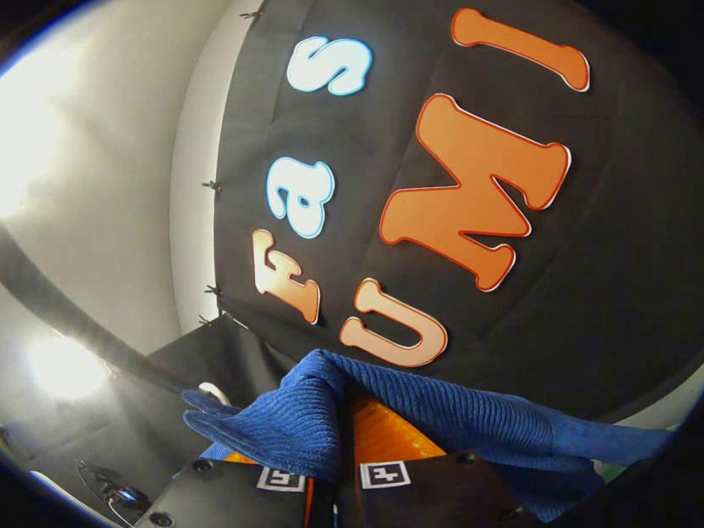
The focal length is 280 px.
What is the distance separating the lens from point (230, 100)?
2.368ft

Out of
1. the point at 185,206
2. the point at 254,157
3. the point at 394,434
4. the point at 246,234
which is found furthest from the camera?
the point at 185,206

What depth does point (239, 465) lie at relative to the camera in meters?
0.061

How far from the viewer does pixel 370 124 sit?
54.3 cm

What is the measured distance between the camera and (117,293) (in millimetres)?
1032

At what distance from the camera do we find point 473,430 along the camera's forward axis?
10.5cm

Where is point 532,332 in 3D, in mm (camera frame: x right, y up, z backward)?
(446, -182, -544)

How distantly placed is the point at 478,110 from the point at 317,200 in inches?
18.30

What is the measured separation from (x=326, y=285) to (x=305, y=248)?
13.2 cm

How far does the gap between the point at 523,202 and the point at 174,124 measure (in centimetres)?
139.2

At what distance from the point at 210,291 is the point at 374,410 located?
47.06 inches

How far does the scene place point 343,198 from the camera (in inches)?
25.64

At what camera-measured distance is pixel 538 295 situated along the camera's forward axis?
0.508 metres

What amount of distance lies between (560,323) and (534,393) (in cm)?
28.7

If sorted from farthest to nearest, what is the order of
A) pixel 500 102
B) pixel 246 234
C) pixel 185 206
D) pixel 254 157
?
pixel 185 206 → pixel 246 234 → pixel 254 157 → pixel 500 102

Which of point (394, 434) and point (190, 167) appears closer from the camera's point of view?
point (394, 434)

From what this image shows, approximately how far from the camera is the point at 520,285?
51.8cm

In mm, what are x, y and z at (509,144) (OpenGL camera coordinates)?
(309, 259, -417)

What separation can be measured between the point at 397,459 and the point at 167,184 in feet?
4.851

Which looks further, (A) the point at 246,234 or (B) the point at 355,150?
(A) the point at 246,234

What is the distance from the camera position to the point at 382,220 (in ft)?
2.024

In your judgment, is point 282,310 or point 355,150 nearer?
point 355,150

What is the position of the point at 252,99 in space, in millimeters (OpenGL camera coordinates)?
(-298, 595, -678)
